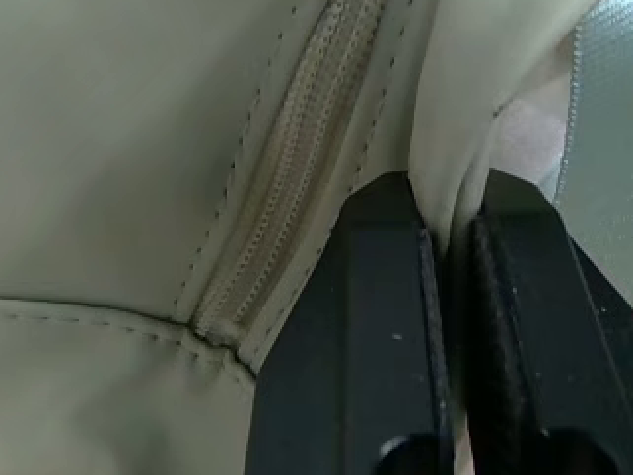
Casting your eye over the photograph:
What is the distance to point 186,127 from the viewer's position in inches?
4.07

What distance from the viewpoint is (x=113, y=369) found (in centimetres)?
12.1

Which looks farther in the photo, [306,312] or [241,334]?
[241,334]

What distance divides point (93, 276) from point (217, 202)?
2.2cm

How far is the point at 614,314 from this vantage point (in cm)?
6.8

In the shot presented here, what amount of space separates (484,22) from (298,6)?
2.5 cm

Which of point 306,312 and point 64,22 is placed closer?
point 306,312

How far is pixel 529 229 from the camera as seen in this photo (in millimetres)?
77

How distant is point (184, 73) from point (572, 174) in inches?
2.14

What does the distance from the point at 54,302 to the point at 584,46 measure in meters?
0.082

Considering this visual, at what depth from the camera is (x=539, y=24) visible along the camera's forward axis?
0.263ft

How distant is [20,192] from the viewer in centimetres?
10.9

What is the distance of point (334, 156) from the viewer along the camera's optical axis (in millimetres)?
102

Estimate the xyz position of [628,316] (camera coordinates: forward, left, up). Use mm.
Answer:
(68, -27, -7)

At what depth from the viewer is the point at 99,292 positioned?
116 mm

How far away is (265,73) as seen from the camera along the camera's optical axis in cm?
9.9

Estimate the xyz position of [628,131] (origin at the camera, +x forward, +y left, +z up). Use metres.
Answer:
(0.108, -0.045, 0.015)

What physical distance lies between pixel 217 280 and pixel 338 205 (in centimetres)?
2.2

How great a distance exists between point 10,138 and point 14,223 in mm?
12

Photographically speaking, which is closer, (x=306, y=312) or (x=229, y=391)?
(x=306, y=312)

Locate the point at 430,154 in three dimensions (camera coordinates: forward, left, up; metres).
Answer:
(0.086, -0.013, 0.009)
